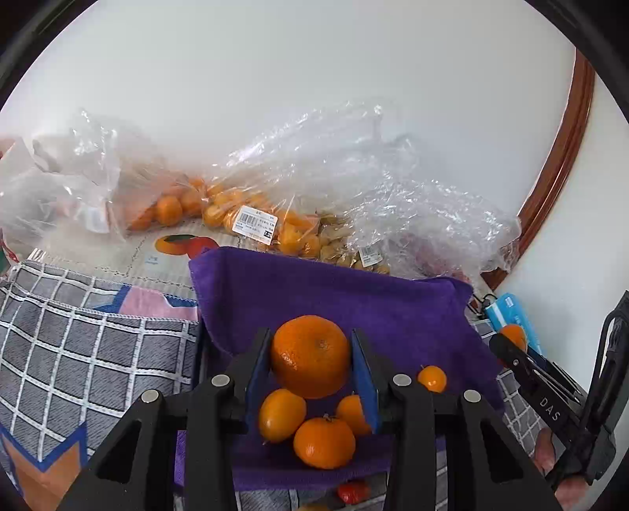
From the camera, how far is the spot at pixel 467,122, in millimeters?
310 millimeters.
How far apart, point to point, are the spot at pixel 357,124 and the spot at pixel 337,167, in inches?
2.9 inches.
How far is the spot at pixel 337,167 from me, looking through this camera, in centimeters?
30.9 centimeters.
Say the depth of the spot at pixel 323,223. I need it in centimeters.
34.3 centimeters.
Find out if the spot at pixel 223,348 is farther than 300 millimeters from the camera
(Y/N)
N.
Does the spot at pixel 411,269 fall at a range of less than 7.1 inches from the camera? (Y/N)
N.
